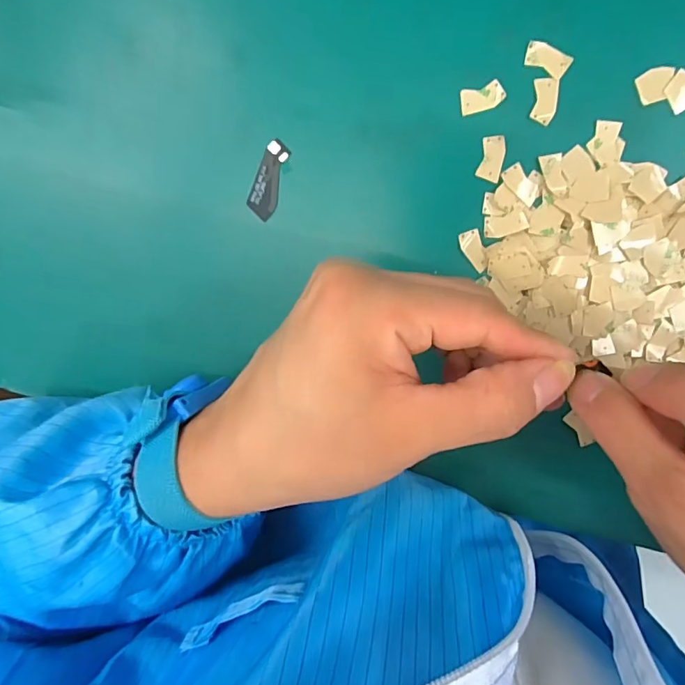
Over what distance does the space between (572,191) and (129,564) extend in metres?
0.24

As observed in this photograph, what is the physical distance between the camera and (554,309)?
0.767ft

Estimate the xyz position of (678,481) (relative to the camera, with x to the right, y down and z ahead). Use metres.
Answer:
(0.093, 0.038, 0.131)

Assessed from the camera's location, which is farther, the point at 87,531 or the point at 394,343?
the point at 87,531

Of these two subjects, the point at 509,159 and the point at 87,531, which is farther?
the point at 509,159

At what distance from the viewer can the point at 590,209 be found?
225 millimetres

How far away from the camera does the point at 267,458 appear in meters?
0.15

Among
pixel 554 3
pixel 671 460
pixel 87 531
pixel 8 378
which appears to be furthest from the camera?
pixel 8 378

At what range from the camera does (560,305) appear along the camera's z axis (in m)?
0.23

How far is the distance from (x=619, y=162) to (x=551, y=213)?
0.126 ft

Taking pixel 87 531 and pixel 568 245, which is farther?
pixel 568 245

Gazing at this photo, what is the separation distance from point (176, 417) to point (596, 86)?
22.9cm

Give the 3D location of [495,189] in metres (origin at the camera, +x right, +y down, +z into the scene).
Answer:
(0.075, -0.073, 0.233)

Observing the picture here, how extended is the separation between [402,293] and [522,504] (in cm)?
17.1

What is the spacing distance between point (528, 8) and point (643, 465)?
8.07 inches

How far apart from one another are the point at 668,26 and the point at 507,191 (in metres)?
0.10

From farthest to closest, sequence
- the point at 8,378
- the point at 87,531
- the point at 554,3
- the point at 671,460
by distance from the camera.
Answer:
the point at 8,378, the point at 554,3, the point at 87,531, the point at 671,460

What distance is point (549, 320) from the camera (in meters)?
0.24

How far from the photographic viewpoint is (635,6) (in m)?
0.21

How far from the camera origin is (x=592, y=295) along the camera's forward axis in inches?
9.06

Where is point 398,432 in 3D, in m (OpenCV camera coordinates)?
(0.017, 0.026, 0.145)

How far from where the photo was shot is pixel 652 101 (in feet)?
0.71

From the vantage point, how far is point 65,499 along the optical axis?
0.18 m
